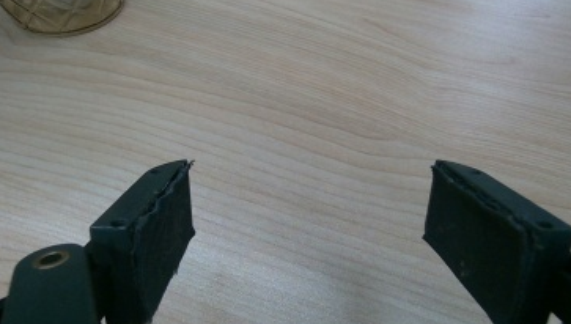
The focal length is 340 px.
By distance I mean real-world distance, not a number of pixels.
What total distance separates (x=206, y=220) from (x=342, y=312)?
0.064 metres

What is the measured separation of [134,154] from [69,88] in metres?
0.061

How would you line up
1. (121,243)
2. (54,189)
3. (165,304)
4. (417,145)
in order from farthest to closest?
(417,145)
(54,189)
(165,304)
(121,243)

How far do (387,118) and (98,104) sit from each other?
151mm

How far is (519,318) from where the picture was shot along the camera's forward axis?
2.68 inches

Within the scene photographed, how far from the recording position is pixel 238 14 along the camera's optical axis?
0.223 meters

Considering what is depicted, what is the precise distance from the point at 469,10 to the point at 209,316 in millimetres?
256

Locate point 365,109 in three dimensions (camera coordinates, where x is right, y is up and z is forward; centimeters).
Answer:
(4.3, 2.8, 18.4)

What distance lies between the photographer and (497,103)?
19.3 cm

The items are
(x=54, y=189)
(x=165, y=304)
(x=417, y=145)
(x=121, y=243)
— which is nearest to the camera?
(x=121, y=243)

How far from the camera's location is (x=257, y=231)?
0.467ft

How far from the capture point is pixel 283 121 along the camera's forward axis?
0.176m

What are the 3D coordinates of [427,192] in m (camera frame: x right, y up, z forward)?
(0.065, -0.014, 0.158)

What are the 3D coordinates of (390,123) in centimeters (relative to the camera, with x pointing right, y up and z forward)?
(5.5, 2.0, 18.0)

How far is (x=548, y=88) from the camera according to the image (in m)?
0.202

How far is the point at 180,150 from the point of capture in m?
0.162

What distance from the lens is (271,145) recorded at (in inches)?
6.57

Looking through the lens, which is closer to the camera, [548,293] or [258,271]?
[548,293]

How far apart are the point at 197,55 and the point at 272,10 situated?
0.066m

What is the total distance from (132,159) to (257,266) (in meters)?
0.077

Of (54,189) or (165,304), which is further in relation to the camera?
(54,189)

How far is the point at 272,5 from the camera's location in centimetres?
23.1

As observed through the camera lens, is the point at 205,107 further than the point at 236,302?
Yes
